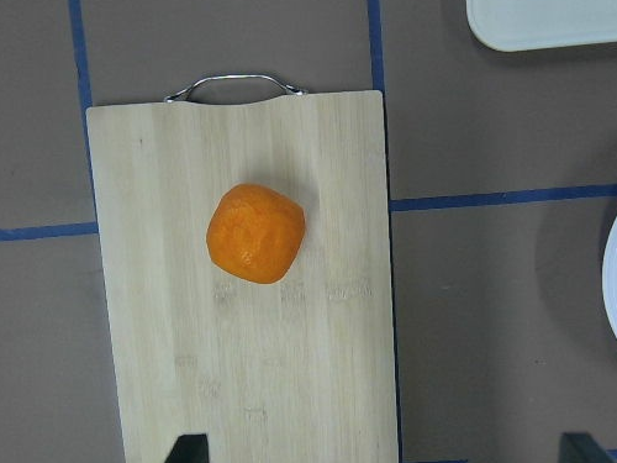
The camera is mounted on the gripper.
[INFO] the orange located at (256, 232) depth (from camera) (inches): 16.1
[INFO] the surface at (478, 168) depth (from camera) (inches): 18.7
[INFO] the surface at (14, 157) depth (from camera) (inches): 19.4
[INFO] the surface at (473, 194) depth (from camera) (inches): 18.8
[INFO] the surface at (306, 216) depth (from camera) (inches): 18.8
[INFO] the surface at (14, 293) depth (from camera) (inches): 19.9
